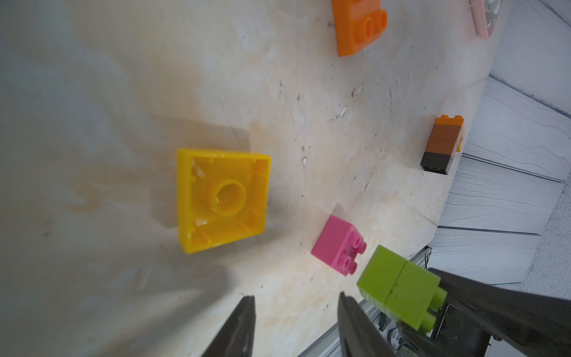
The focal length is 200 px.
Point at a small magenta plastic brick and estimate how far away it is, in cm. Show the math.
Location: (340, 243)
Opposite edges: (320, 235), (356, 254)
Size in pixels = sqrt((356 - 320)**2 + (254 - 235)**2) = 41 px
Real size ~ 2.9 cm
Depth = focal length * real size / size in pixels = 200 * 2.9 / 41 = 14.1 cm
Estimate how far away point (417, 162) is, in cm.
27.6
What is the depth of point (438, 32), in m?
0.203
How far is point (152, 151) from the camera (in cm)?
6.3
